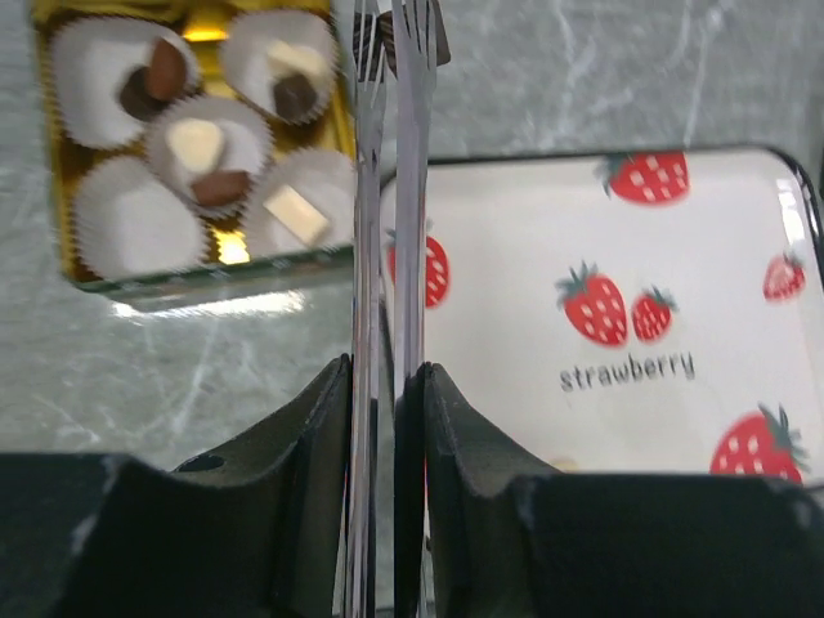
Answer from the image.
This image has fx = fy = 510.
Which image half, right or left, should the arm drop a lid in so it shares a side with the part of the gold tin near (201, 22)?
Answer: Left.
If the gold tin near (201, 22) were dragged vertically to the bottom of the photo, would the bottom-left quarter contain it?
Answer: Yes.
